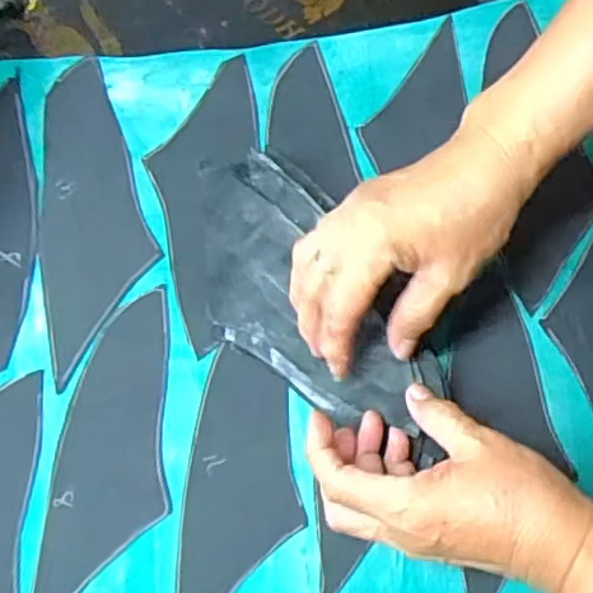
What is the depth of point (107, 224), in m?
0.452
